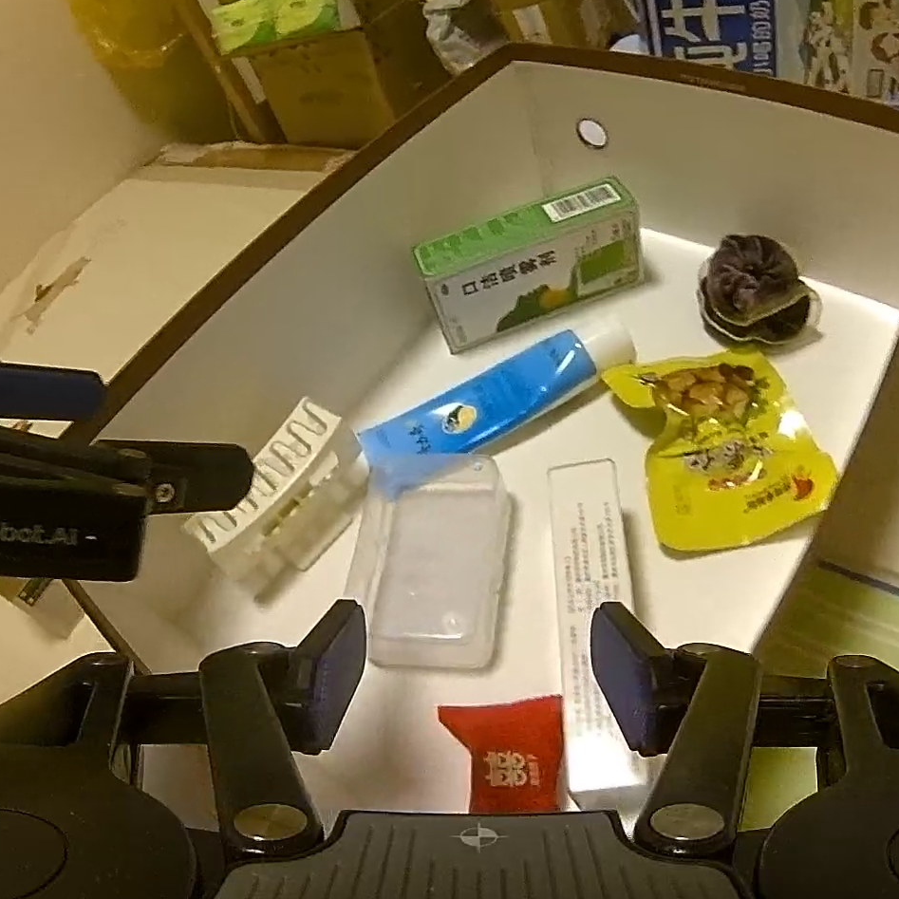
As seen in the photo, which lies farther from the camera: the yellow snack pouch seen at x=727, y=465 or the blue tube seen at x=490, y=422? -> blue tube
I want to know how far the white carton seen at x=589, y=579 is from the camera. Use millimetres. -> 238
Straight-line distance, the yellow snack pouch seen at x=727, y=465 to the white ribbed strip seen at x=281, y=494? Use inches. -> 7.3
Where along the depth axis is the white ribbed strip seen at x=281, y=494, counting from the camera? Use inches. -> 11.3
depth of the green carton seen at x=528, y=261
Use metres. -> 0.336
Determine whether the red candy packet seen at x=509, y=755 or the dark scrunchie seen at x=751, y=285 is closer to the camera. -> red candy packet
